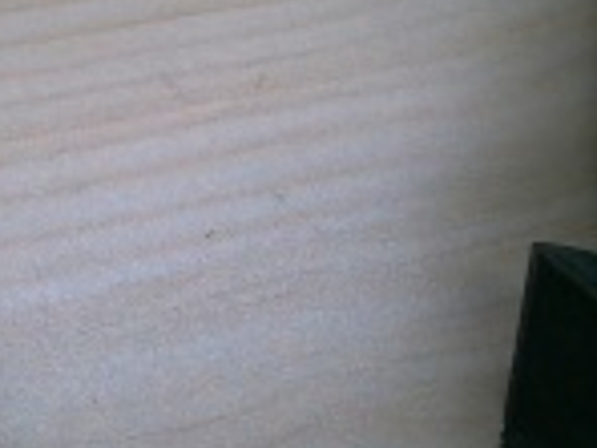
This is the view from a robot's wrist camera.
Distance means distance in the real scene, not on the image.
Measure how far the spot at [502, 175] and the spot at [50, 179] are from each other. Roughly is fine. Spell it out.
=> Six centimetres.
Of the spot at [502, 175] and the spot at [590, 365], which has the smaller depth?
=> The spot at [590, 365].
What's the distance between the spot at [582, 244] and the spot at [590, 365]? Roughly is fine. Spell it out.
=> Four centimetres.
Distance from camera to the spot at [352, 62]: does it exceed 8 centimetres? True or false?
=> True.
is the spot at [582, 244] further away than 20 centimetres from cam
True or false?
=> False.
